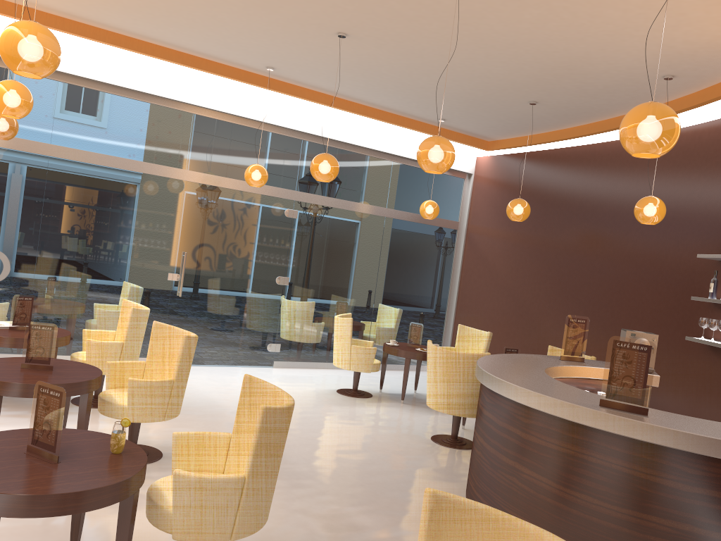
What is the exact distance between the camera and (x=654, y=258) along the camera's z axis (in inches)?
297

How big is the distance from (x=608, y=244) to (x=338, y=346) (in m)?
3.82

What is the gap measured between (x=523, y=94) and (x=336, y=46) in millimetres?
2386

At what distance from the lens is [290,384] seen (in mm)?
8242

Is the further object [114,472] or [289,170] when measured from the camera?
[289,170]

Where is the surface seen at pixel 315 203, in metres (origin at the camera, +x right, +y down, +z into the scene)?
(-0.68, -1.00, 9.39)

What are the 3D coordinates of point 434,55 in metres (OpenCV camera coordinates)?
(0.78, -2.27, 6.60)

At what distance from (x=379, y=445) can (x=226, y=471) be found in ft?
9.02

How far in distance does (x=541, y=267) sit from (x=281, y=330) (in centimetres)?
401

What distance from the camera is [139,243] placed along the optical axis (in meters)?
8.10

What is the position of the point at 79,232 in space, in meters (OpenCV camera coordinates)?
(-3.47, -0.47, 7.72)

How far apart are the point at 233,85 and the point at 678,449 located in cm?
712

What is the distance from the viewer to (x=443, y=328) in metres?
10.9

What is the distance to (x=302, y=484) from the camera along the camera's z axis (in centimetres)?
475

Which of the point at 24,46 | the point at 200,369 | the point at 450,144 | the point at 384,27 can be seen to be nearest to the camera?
the point at 24,46

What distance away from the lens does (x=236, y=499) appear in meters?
2.93

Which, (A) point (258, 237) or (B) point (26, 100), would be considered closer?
(B) point (26, 100)

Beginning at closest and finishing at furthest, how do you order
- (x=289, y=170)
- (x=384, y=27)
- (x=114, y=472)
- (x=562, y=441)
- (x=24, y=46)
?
(x=114, y=472) → (x=24, y=46) → (x=562, y=441) → (x=384, y=27) → (x=289, y=170)

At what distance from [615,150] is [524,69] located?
2.44 metres

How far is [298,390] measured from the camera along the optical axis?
7.97 meters

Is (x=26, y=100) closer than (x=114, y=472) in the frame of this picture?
No

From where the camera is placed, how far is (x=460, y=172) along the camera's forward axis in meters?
10.8

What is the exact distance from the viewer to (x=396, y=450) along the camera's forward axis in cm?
596
